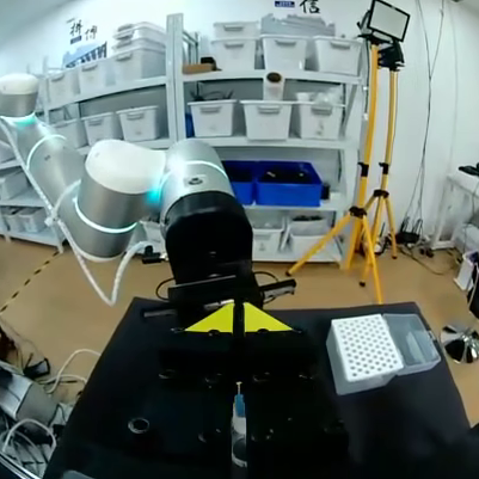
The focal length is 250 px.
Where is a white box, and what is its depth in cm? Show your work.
Pixel: (213, 115)
Opposite edges: (192, 118), (232, 118)
Apparent size = 232 - 192 = 40 px
True size ≈ 24.4 cm
Distance from the camera = focal length * true size / apparent size = 250 * 24.4 / 40 = 152.5 cm
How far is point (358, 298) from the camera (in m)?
1.541
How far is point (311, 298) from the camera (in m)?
1.587
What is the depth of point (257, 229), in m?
1.733
